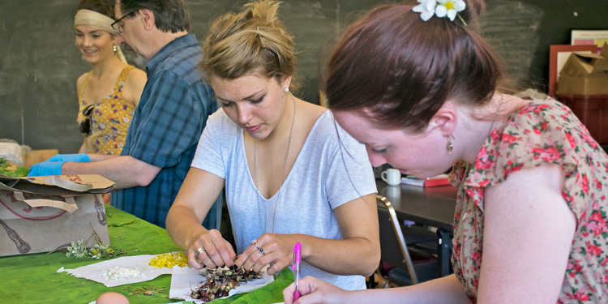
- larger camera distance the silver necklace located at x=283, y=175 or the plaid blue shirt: the plaid blue shirt
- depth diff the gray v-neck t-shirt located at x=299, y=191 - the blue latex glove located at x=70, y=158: -2.3 ft
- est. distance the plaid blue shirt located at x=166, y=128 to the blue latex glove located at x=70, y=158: 1.6 ft
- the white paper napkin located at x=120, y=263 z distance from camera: 7.3 ft
